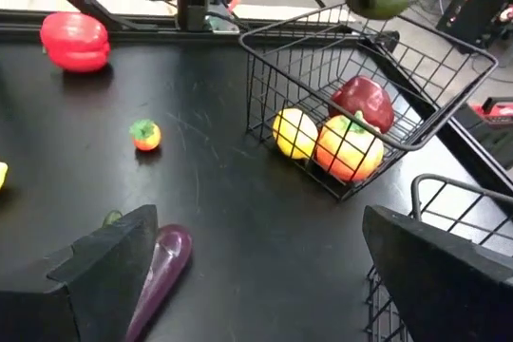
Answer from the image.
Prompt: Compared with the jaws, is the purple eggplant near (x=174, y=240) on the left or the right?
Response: Left for the purple eggplant near (x=174, y=240).

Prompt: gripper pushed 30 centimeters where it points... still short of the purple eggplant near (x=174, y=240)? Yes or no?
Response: No.

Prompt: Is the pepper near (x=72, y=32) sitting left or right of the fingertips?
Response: left

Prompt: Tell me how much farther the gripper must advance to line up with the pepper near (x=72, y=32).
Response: Approximately 14.1 inches.

